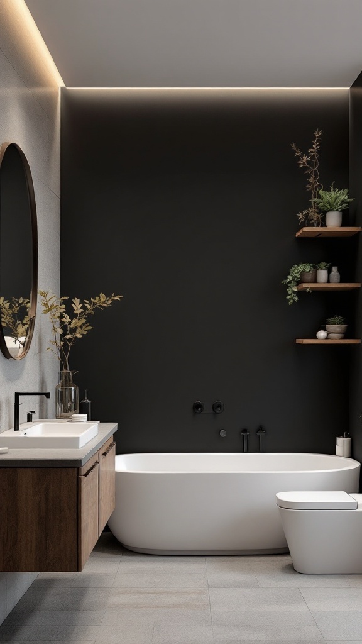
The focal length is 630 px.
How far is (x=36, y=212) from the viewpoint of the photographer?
395cm

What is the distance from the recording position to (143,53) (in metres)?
4.10

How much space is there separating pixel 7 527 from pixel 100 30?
2874mm

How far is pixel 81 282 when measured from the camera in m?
4.76

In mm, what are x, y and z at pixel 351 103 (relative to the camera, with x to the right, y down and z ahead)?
(1269, -1624, 4699)

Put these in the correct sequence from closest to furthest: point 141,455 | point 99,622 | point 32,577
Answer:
point 99,622 < point 32,577 < point 141,455

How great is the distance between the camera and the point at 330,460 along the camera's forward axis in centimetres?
450

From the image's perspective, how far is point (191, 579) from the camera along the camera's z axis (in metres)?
3.69

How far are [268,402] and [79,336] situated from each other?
1.53 metres

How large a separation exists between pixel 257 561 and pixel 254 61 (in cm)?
328

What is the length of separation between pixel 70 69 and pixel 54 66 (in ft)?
0.57

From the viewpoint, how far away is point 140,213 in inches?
188

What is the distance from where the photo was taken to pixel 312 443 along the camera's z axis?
473 cm

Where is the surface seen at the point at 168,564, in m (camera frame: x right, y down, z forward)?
(-0.08, 1.52, 3.96)

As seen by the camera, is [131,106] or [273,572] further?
[131,106]

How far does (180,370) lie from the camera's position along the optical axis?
187 inches

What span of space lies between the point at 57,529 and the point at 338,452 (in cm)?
255

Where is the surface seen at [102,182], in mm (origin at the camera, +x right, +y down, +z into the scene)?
(-593, -1059, 4785)

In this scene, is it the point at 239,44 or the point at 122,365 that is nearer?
the point at 239,44

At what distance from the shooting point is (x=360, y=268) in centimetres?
450

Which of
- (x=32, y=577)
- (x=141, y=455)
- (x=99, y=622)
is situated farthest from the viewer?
(x=141, y=455)

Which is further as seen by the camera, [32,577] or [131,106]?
[131,106]

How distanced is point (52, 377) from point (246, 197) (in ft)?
6.42
